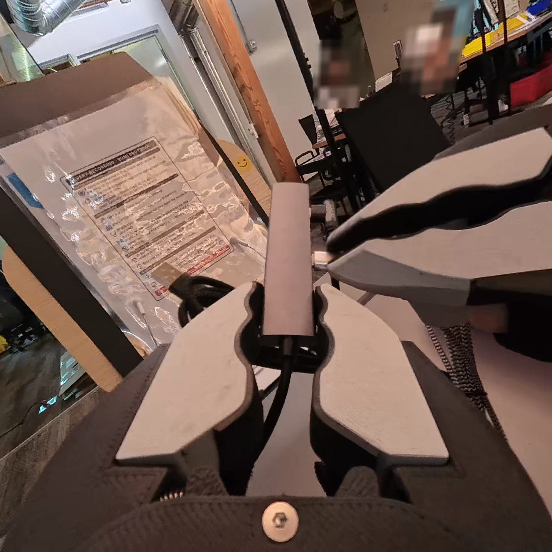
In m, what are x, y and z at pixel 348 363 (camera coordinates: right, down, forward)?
(0.020, 0.025, 0.083)

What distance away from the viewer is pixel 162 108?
0.442 m

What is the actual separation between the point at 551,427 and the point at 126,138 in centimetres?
56.2

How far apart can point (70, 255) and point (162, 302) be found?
0.376 feet

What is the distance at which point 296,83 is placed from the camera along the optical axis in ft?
17.509

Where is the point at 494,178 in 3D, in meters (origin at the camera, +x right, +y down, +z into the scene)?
(0.083, -0.036, 0.117)

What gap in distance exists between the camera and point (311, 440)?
74 millimetres

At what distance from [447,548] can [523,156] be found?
0.133 m

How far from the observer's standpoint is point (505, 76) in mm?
3347

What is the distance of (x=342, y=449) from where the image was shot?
0.064 meters

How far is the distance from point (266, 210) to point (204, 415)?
430 millimetres

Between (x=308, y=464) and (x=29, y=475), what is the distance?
244.5 centimetres

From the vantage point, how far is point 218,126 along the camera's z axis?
415.6 centimetres

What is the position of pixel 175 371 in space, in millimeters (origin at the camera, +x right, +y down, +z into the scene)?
(-27, 27, 82)

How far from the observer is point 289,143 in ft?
17.237

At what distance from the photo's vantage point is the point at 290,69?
17.268ft

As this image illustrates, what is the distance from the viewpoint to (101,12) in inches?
134.33
